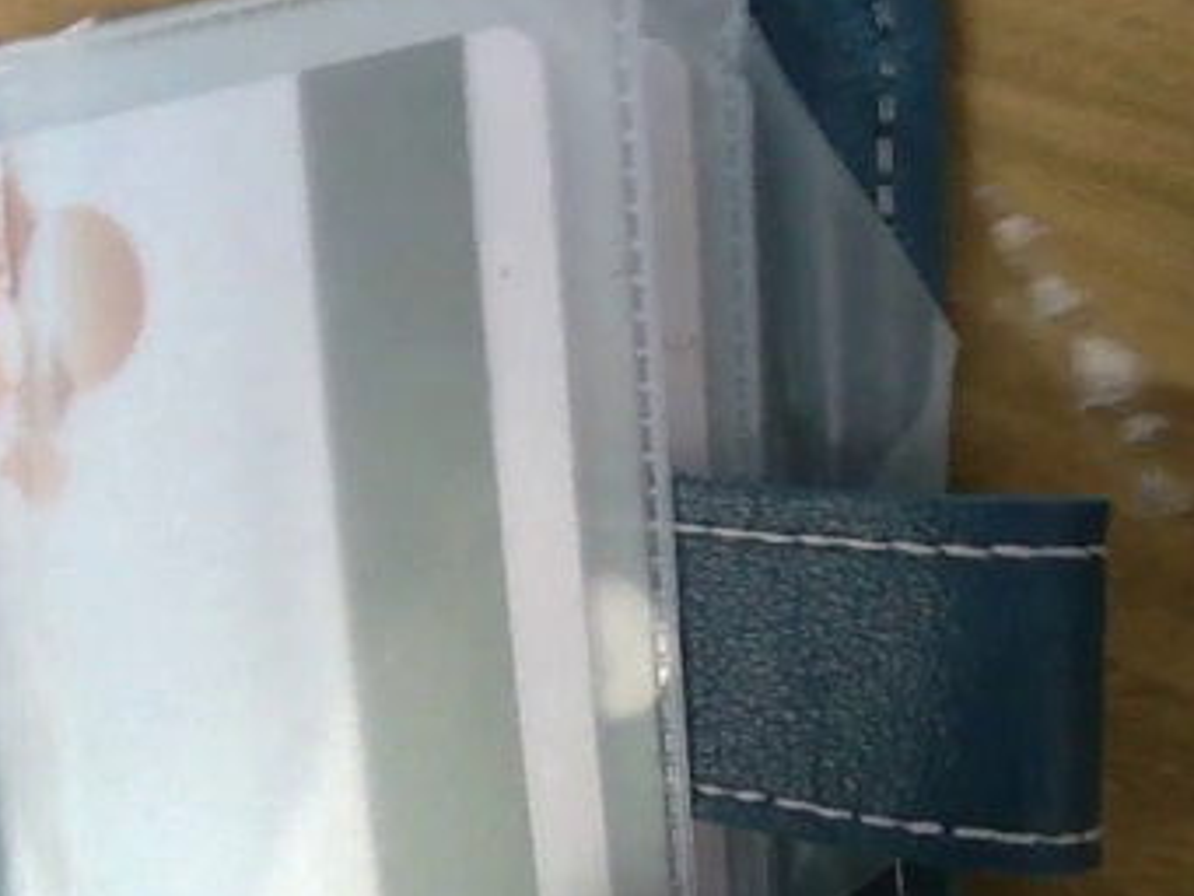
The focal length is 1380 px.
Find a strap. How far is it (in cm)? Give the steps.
Location: (891, 649)
Endpoints: (689, 666), (1102, 687)
Apparent size = sqrt((1102 - 689)**2 + (687 - 666)**2) = 414 px
True size ~ 2.4 cm
Depth = focal length * true size / apparent size = 1380 * 2.4 / 414 = 8.0 cm
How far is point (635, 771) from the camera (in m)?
0.087
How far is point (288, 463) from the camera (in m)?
0.094
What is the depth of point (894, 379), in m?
0.091
